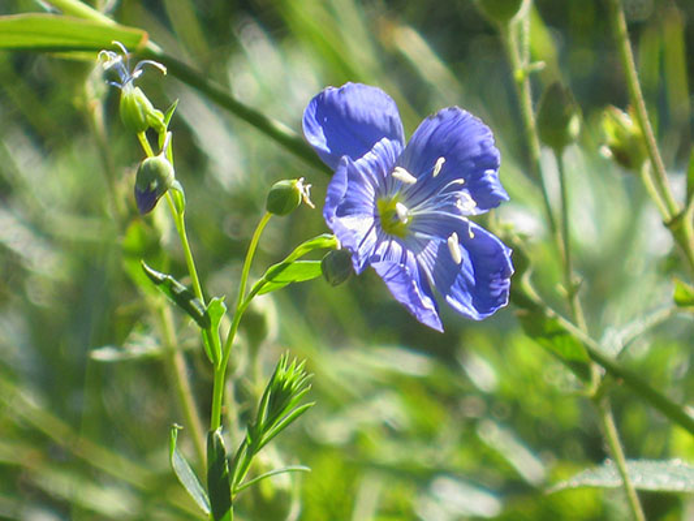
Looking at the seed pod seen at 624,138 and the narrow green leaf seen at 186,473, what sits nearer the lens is the narrow green leaf.
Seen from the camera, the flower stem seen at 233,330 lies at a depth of 14 centimetres.
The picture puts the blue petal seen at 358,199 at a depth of 16 centimetres.
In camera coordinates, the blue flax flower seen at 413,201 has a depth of 17 centimetres.
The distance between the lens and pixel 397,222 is 17 centimetres.
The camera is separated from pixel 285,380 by 15 centimetres.
